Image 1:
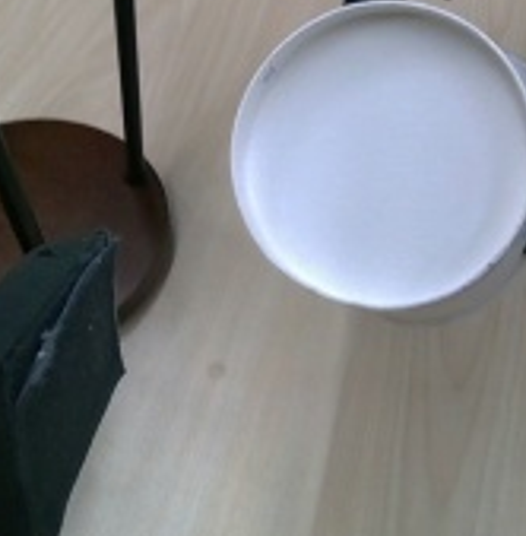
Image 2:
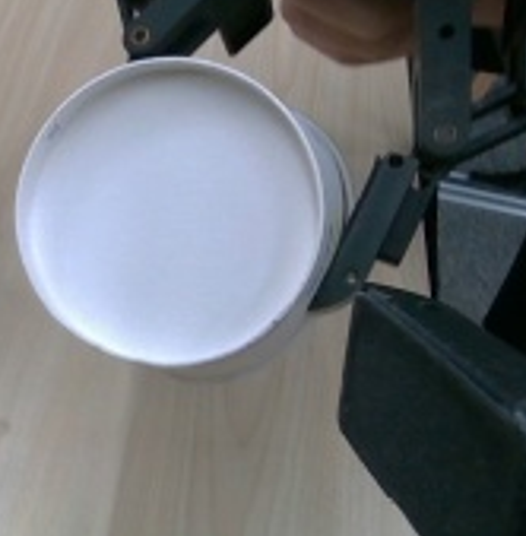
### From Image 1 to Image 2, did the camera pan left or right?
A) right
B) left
A)

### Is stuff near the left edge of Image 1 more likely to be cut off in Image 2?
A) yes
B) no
A)

